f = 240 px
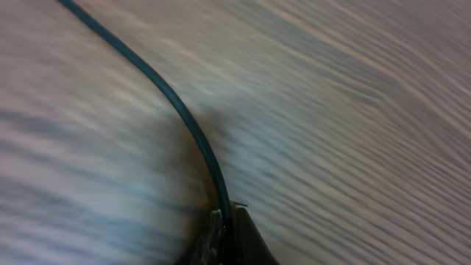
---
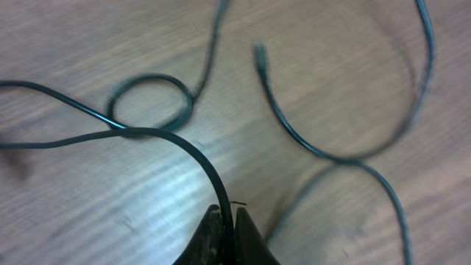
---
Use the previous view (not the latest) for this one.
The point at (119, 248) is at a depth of 9.1 cm.
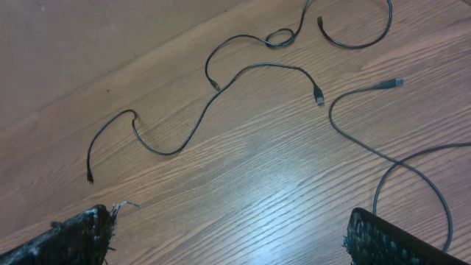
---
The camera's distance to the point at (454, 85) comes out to 42.6 cm.
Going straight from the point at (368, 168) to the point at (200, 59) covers 47.2 cm.
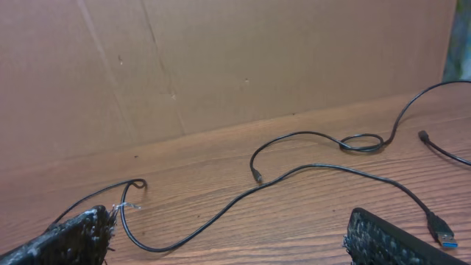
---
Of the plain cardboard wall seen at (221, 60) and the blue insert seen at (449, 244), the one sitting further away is the plain cardboard wall.
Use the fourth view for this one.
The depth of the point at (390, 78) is 58.0 cm.
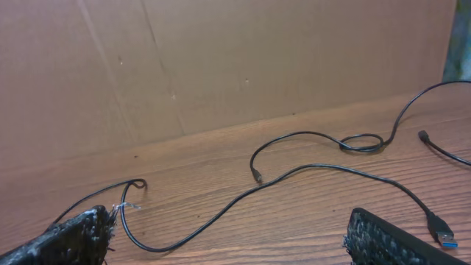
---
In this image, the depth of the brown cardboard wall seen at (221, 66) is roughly 57.9 cm.
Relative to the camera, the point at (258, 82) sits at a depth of 59.3 cm.
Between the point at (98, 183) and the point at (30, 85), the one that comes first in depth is the point at (98, 183).
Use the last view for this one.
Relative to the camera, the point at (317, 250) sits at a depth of 27.1 cm.
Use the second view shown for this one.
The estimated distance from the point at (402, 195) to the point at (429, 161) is 4.2 cm.
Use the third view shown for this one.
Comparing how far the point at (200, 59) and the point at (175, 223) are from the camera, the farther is the point at (200, 59).
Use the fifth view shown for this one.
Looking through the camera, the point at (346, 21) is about 53.0 cm away.
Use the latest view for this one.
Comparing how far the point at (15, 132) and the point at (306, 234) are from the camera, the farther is the point at (15, 132).
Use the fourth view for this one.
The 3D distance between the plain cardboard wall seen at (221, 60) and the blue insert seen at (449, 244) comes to 50.3 cm.
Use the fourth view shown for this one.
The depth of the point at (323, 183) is 36.8 cm.
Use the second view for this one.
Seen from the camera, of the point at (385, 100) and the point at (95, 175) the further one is the point at (385, 100).
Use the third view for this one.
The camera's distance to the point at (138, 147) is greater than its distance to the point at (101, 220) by 48.9 cm.
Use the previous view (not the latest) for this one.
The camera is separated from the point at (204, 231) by 33.4 cm.
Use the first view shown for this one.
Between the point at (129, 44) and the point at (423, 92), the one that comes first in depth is the point at (129, 44).
